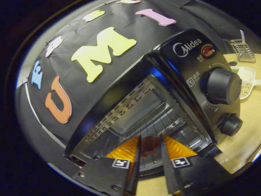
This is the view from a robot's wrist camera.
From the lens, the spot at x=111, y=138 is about 29.6cm away.
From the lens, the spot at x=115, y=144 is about 27.6cm away.
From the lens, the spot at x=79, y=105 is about 48.3cm away.
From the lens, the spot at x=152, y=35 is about 38.8cm away.
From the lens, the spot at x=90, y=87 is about 46.7cm away.
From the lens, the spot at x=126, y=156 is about 7.5cm away.
